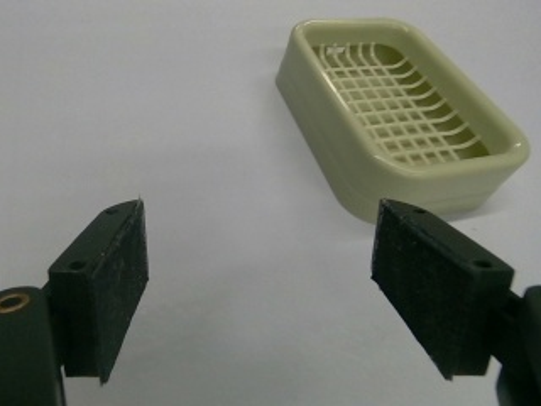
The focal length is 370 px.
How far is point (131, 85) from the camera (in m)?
0.206
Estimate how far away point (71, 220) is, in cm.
15.1
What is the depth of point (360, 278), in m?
0.150
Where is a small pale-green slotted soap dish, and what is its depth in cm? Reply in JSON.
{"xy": [413, 139], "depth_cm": 18.1}
